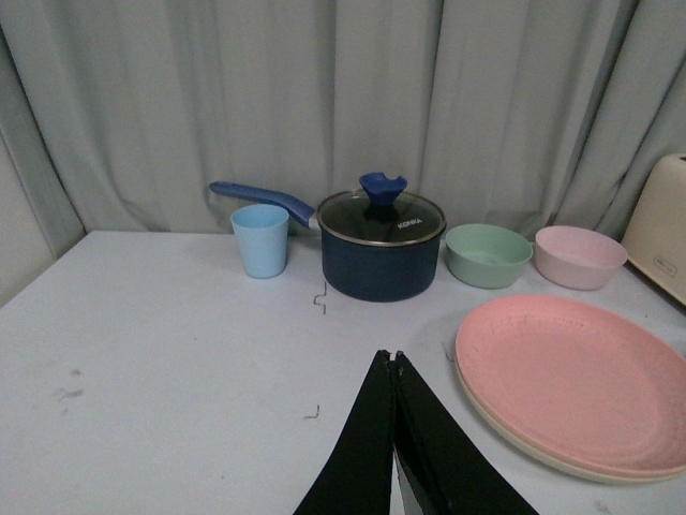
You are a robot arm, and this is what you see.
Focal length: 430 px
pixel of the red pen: Not in this picture.
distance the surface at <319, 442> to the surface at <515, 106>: 18.9 inches.
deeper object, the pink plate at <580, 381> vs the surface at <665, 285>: The surface at <665, 285>.
